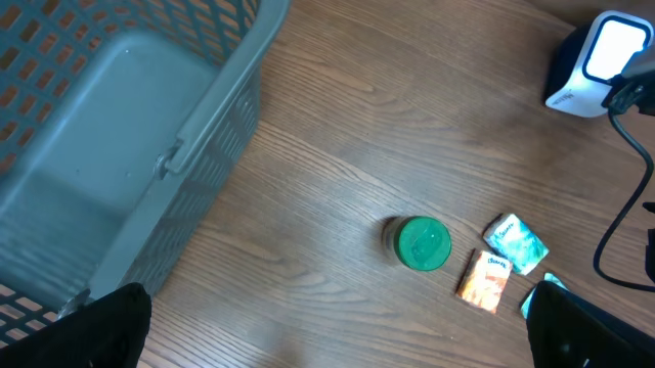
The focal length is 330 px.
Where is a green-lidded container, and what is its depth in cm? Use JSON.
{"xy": [415, 235], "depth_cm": 39.5}
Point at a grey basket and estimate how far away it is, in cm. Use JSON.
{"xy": [130, 78], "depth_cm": 47.1}
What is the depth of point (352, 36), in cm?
50.8
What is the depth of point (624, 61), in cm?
45.6
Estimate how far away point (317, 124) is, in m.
0.488
